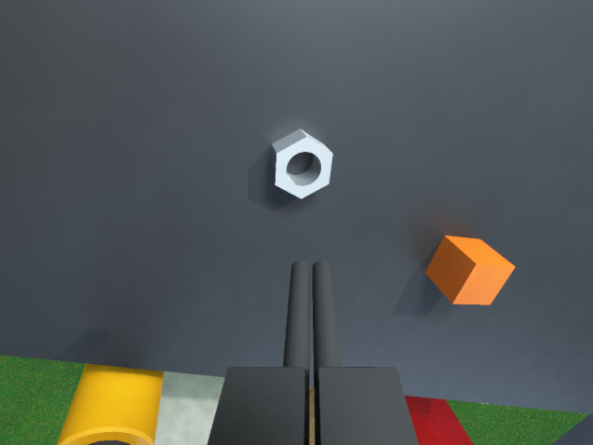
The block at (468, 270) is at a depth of 28 cm.
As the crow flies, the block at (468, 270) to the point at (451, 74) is 16 cm.
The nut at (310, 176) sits 24 cm from the camera.
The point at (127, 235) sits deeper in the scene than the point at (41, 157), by 4 cm.
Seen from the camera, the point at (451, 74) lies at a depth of 23 cm.
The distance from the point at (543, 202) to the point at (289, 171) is 26 cm.
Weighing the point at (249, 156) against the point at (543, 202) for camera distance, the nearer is the point at (249, 156).
